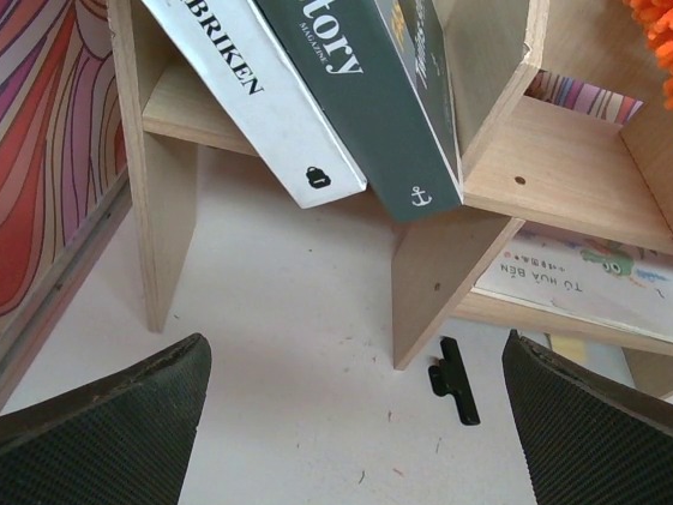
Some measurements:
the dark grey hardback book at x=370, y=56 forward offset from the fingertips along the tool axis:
10.2 cm
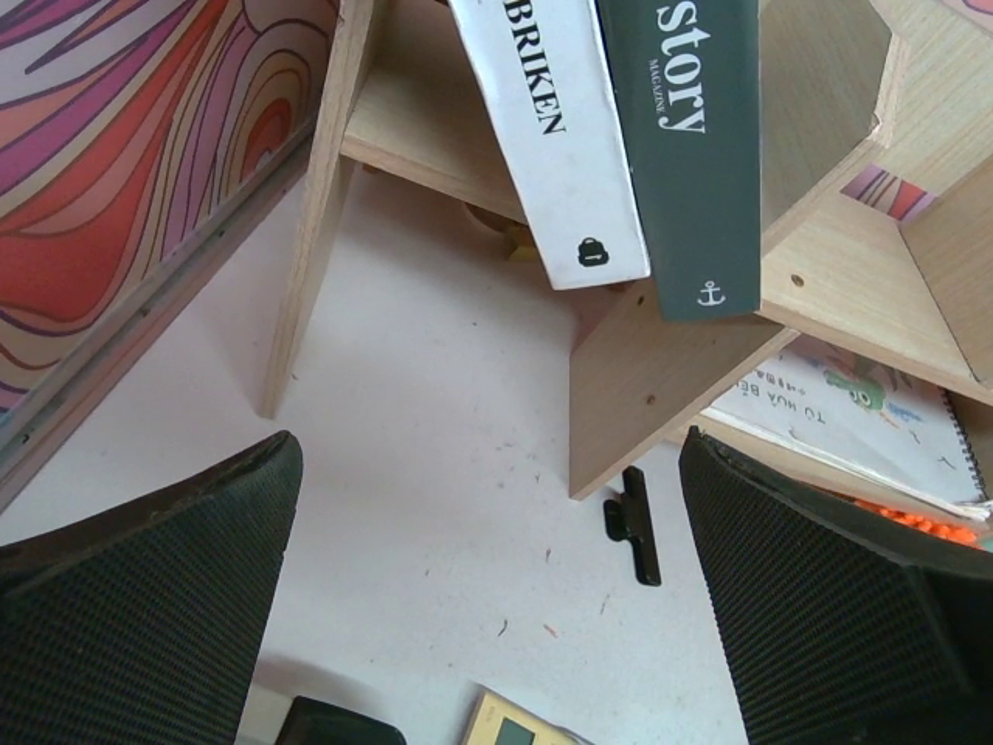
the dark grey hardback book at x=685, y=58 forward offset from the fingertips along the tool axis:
9.1 cm
